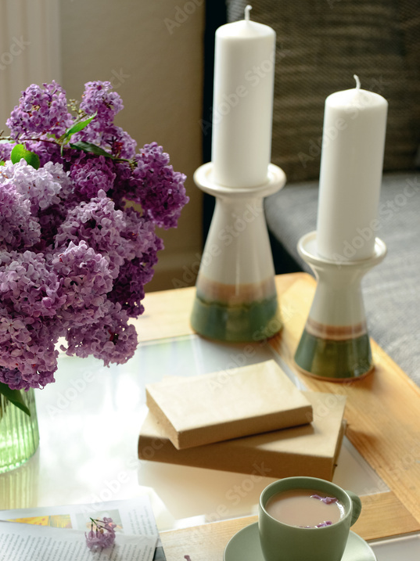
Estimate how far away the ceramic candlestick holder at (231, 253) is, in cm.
123.0
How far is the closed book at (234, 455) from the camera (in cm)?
98.0
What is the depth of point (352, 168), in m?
1.087
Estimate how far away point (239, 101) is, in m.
1.157
